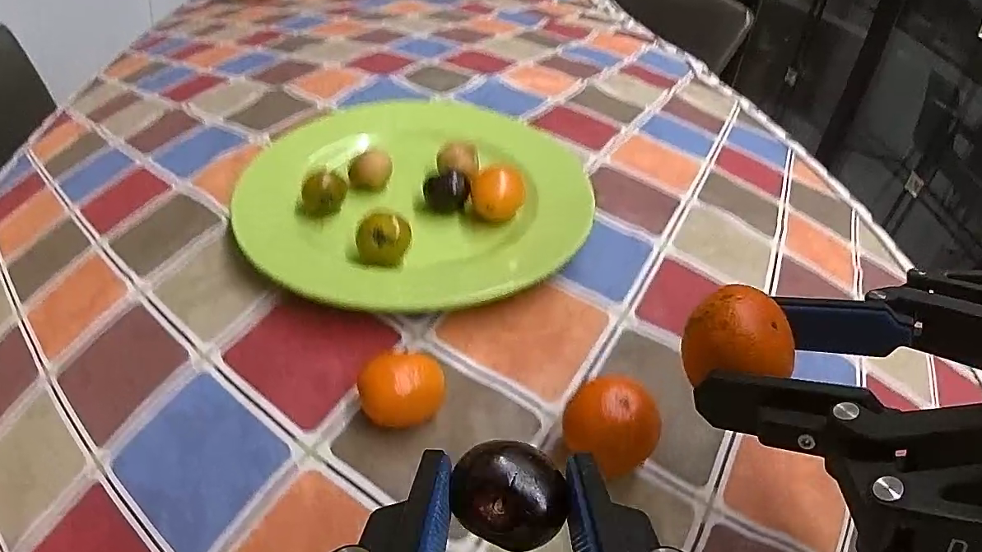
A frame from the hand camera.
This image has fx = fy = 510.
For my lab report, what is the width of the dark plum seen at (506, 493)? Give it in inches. Approximately 1.1 inches.
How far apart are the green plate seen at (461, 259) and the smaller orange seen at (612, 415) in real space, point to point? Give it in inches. It's about 5.0 inches.
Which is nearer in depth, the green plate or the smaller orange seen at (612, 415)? Should be the smaller orange.
